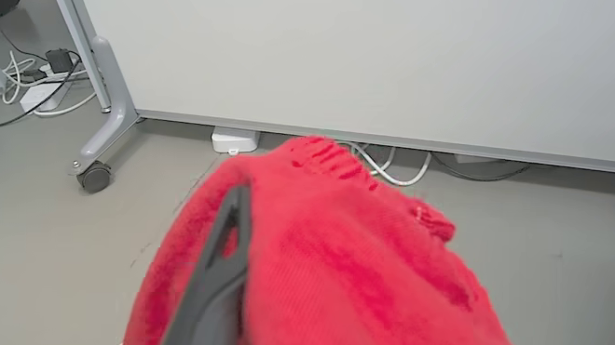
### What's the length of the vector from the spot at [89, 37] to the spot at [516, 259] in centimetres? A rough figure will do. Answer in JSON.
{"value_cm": 85}

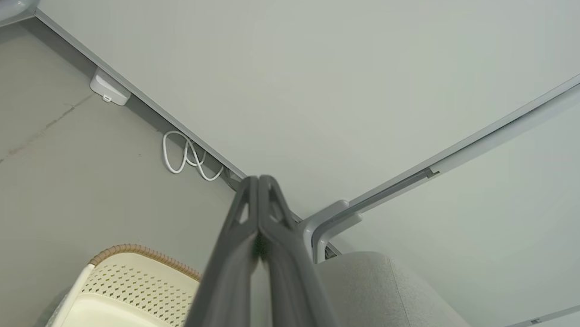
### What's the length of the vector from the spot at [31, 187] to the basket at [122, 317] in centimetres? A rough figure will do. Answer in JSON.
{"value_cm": 28}

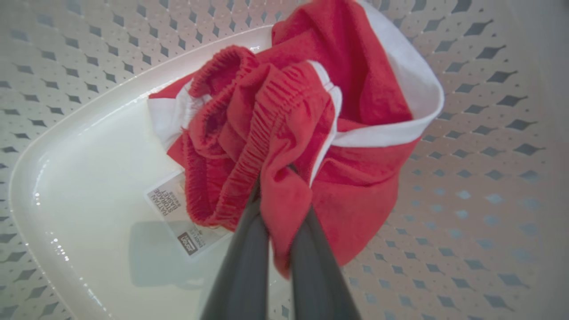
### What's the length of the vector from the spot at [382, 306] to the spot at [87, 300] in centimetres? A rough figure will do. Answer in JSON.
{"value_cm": 21}

